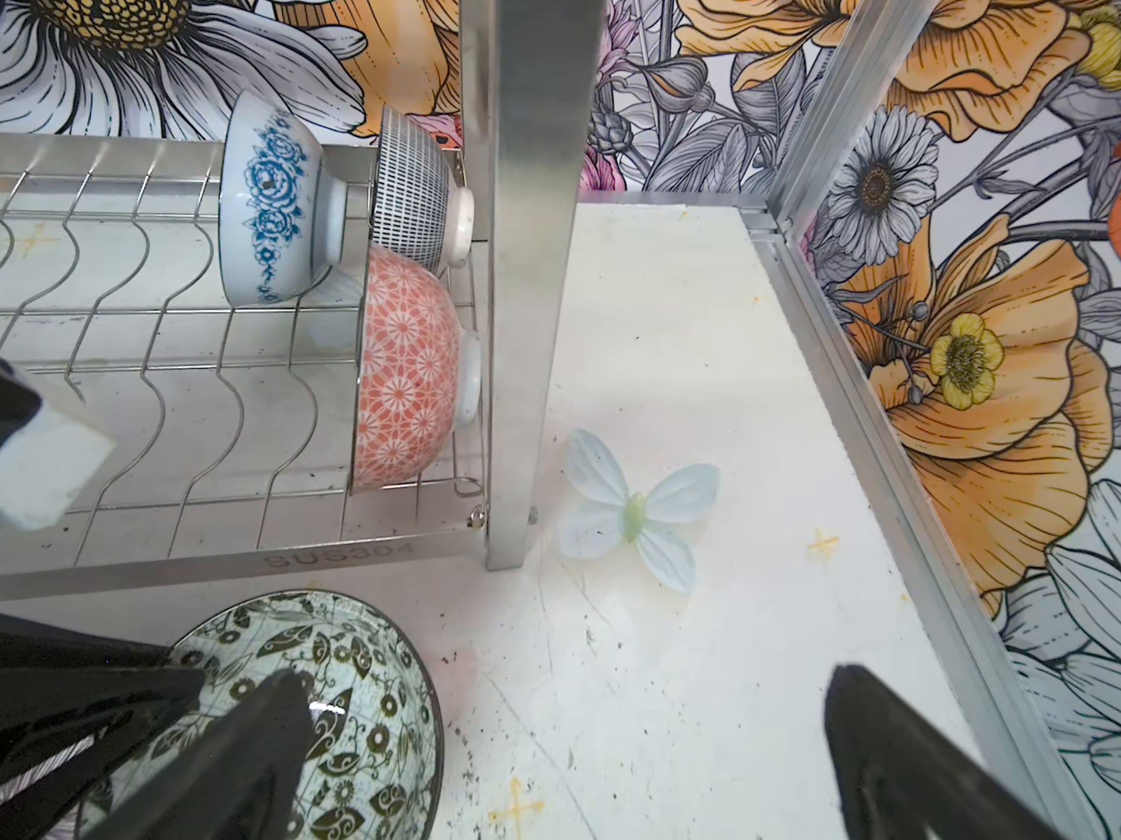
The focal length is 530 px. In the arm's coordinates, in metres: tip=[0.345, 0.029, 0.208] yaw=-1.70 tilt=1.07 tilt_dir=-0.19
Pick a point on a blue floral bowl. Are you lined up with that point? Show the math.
Blue floral bowl: at (280, 193)
Where the gripper would land, going straight down: (517, 752)
Error right in the picture ≈ -0.143 m
Error up in the picture ≈ 0.232 m
Picture right, in the arm's axes = (cos(yaw), sin(yaw)) = (cos(-1.70), sin(-1.70)) = (-0.129, -0.992)
Picture up, in the arm's axes = (-sin(yaw), cos(yaw)) = (0.992, -0.129)
Move = error right · picture right + error up · picture up = -0.143 · (-0.129, -0.992) + 0.232 · (0.992, -0.129) = (0.249, 0.112) m
Target = tip + move = (0.345, 0.029) + (0.249, 0.112) = (0.594, 0.141) m
Length of the move = √(0.249² + 0.112²) = 0.273 m
Lined up (within 0.02 m)? 0.273 ≥ 0.02, so no
